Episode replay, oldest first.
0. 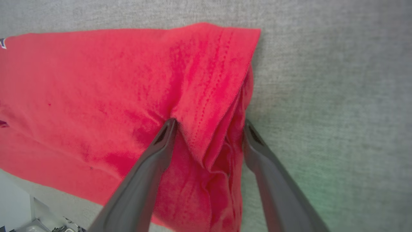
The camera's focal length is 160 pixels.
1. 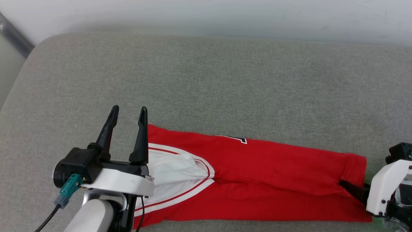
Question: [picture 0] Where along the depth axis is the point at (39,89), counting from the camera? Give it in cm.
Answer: around 15.2 centimetres

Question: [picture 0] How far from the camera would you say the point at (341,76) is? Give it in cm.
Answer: around 7.4 centimetres

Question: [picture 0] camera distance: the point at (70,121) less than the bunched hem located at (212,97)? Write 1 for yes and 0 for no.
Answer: 0

